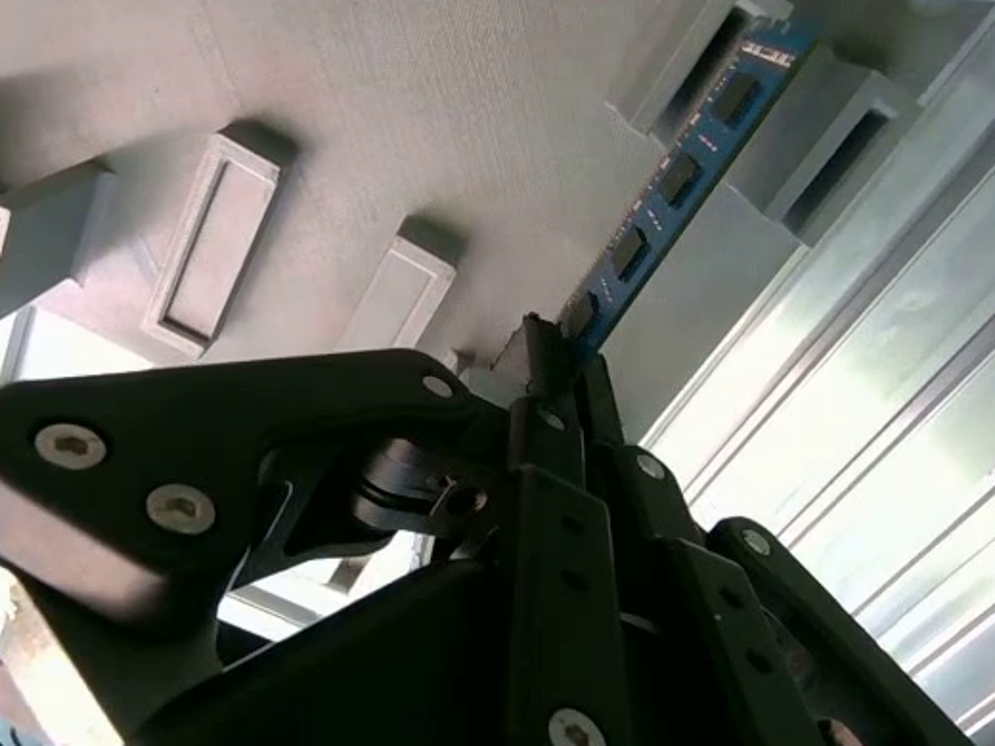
Query: Could you tell me how long the grey holder block at pixel (x=242, y=167) is in the real world? Tell me briefly.
Result: close to 6.1 cm
Query: How wide does the grey holder block at pixel (x=242, y=167) measure? Tell me briefly.
Result: Just about 1.8 cm.
Query: Depth to the grey holder block at pixel (x=242, y=167), please. Tell me briefly.
Result: 17.7 cm.
